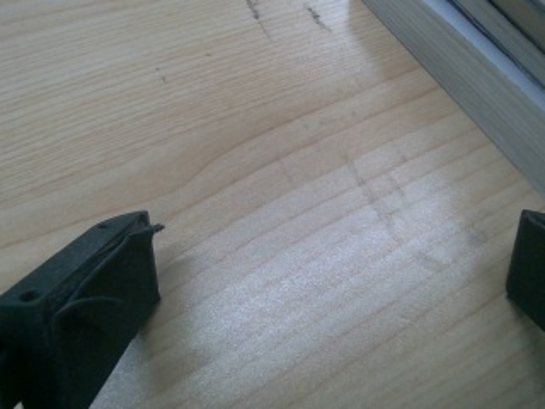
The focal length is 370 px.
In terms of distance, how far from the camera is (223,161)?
4.63 inches

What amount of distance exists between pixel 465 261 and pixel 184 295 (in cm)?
7.7

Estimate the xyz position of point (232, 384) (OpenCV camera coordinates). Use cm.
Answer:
(-1.0, 4.3, 8.9)

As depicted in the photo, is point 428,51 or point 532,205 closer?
point 532,205

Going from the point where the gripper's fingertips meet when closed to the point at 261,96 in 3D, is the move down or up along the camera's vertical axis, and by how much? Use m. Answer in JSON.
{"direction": "up", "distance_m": 0.045}

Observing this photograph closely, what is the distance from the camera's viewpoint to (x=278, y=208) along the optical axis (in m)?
0.11

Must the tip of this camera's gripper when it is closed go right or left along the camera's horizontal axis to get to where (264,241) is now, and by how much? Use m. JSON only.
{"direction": "left", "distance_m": 0.018}

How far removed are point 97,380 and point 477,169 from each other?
11.3cm

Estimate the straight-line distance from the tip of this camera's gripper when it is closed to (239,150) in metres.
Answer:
0.04

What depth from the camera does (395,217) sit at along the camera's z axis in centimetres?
10.5

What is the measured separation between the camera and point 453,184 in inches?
4.29

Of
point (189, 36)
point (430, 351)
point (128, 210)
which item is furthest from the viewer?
point (189, 36)

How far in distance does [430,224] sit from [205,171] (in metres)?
0.07

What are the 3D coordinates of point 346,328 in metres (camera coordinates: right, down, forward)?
(0.019, 0.031, 0.093)

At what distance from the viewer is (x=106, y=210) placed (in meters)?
0.11

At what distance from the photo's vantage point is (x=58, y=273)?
0.06 m

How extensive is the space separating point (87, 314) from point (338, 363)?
0.188 ft

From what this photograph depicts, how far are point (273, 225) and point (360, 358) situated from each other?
0.137 ft

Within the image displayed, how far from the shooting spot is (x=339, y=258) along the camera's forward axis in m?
0.10

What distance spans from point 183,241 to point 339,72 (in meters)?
0.08

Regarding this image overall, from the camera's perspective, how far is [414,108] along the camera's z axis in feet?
0.40

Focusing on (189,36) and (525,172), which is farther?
(189,36)

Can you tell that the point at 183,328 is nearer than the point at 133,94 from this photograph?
Yes

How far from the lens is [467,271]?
9.7cm

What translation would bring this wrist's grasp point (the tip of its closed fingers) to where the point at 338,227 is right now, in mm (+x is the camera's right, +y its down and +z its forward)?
(3, -1, -8)

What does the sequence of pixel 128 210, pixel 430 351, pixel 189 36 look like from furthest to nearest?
pixel 189 36
pixel 128 210
pixel 430 351

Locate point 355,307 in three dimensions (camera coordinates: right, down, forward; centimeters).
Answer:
(2.2, 2.7, 9.5)
